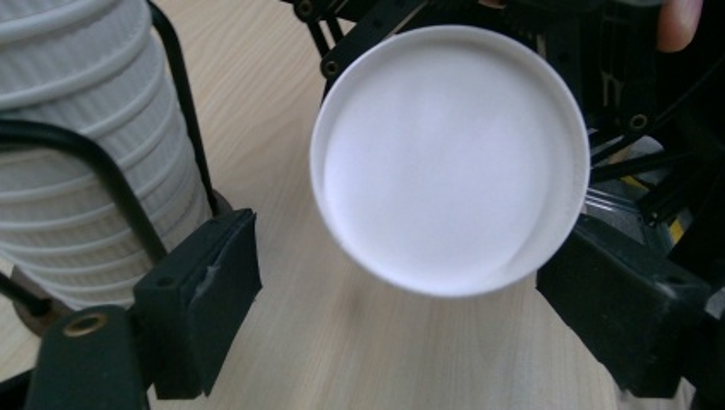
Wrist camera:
Q1. Tell me the distance from the viewpoint to point column 50, row 245. (in centimetres) No need to be exact. Just the number.
A1. 12

Q2. Next: point column 151, row 139 or point column 274, row 368, which is closer to the camera?
A2. point column 151, row 139

Q3. What's the depth of point column 672, row 43 in this frame? (in centimetres) No need to be exact. Just the number.
A3. 11

Q4. Checking: how far is point column 674, row 214 from my camera right now? (in centimetres) No need to be exact. Just the number.
A4. 119

Q5. Is point column 359, row 318 in front of point column 108, row 275, as seen from the camera?
A5. Nope

